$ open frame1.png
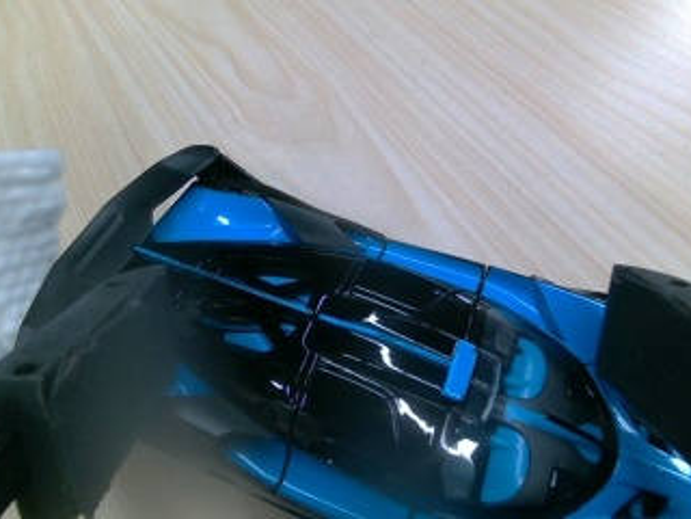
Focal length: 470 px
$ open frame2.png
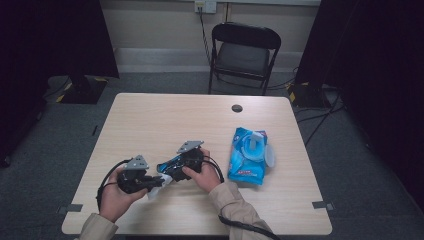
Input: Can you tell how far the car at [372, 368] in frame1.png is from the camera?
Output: That's 8.6 centimetres.
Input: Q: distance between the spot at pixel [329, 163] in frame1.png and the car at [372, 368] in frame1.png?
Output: Somewhere around 9.3 centimetres.
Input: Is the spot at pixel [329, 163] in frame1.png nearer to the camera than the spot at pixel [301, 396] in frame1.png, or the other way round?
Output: Going with the spot at pixel [301, 396] in frame1.png.
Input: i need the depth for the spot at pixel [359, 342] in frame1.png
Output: Looks like 8.8 centimetres.
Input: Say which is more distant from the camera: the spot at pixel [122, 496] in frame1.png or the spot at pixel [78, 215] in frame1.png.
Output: The spot at pixel [78, 215] in frame1.png lies farther out.
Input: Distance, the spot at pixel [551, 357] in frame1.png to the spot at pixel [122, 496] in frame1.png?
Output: Roughly 10.1 centimetres.
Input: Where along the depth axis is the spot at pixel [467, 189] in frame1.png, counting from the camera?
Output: Maybe 15.3 centimetres.
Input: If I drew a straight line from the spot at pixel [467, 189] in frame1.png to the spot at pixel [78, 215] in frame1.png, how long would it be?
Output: Just about 12.8 centimetres.
